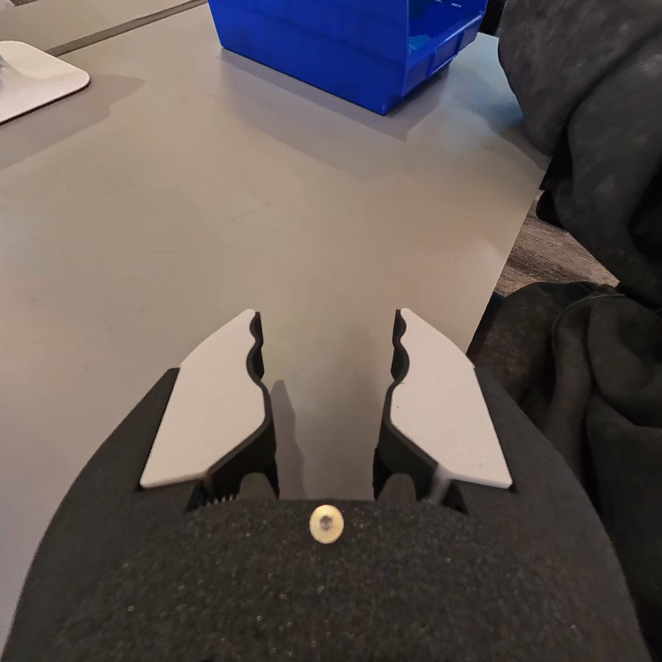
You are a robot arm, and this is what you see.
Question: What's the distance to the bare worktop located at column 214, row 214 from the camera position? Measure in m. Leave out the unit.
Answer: 0.238

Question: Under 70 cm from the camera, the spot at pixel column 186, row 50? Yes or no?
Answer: yes

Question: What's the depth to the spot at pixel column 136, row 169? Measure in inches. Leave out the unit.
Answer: 10.2

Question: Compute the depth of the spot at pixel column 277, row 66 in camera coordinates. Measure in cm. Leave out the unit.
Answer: 35.4

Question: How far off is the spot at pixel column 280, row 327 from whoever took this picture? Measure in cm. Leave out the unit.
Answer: 19.2

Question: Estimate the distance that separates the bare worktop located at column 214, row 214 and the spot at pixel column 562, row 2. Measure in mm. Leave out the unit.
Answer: 345

